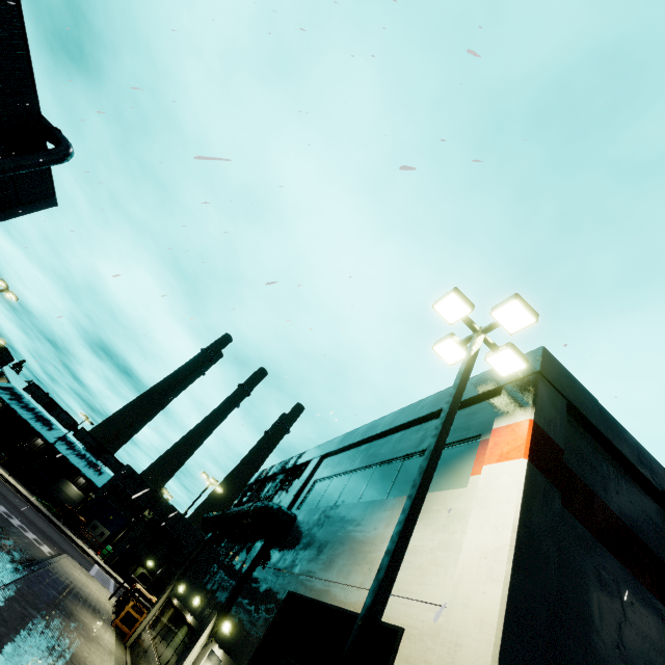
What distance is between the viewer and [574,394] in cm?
796

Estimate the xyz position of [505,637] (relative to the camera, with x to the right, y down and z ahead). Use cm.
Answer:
(222, 391, 426)

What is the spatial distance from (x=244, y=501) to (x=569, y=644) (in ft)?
69.0

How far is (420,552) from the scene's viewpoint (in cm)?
664

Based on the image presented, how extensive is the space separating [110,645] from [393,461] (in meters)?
15.9

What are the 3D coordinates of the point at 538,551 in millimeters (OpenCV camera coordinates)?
(3230, 3425, 5207)

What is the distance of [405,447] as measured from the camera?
10477 mm

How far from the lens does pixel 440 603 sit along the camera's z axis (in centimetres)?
546

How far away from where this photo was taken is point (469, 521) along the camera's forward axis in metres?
5.99

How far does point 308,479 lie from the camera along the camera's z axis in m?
15.1

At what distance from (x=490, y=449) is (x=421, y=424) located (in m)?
3.91

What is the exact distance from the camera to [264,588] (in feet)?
34.9

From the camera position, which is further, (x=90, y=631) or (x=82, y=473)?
(x=82, y=473)

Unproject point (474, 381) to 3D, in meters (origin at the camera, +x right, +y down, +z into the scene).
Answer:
(4.13, 1.44, 9.67)

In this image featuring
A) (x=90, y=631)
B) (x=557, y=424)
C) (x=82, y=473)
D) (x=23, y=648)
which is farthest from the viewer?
(x=82, y=473)

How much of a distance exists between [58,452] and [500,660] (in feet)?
218

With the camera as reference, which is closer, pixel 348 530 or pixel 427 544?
pixel 427 544

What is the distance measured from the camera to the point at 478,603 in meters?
4.73

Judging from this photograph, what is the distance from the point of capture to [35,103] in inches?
789

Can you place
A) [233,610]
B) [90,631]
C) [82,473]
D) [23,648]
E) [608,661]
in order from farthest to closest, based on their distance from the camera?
[82,473] > [90,631] > [233,610] > [23,648] > [608,661]

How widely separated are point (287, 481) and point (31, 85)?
27.1m

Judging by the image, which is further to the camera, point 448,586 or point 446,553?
point 446,553

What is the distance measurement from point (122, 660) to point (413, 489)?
758 inches
